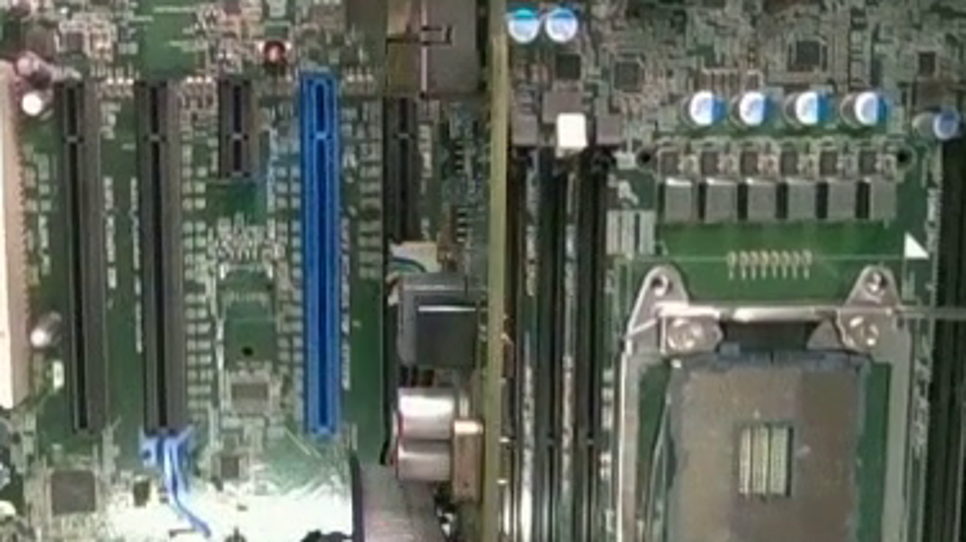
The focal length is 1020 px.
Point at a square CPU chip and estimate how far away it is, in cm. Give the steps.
Pixel: (766, 422)
Opposite edges: (672, 460), (857, 464)
Span in pixels = √((857 − 672)² + (464 − 460)²) = 185 px
Physical span ≈ 4.9 cm
Distance from the camera = focal length × physical span ÷ span in pixels = 1020 × 4.9 ÷ 185 = 27.0 cm
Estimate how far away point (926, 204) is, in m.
0.258
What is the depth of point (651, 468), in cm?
26.4
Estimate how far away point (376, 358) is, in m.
0.260
